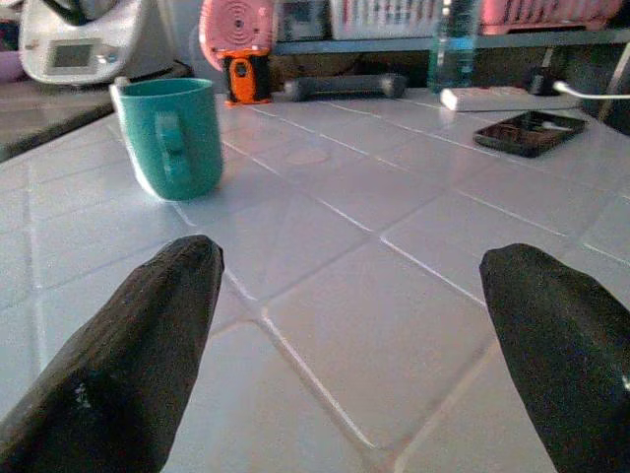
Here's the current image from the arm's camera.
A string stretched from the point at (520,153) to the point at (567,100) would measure 8.1 in.
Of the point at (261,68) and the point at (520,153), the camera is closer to the point at (520,153).
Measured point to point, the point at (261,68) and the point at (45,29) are 21.6 in apart.
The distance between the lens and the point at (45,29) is 33.0 in.
